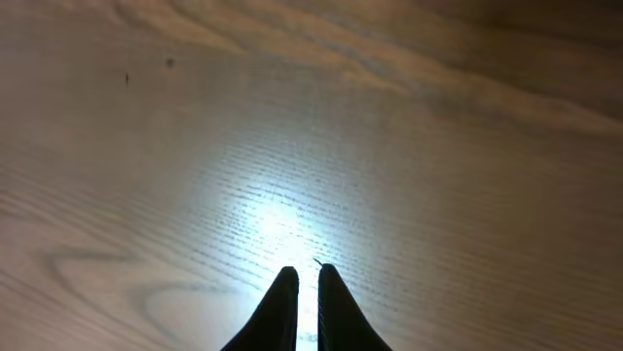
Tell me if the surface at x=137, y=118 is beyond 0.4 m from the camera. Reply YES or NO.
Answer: NO
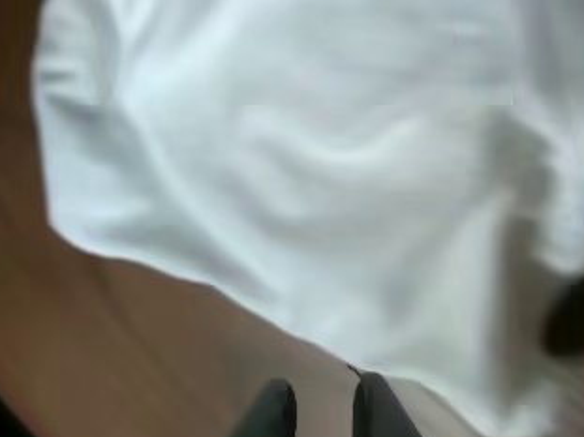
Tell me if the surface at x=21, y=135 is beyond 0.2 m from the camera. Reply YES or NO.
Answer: YES
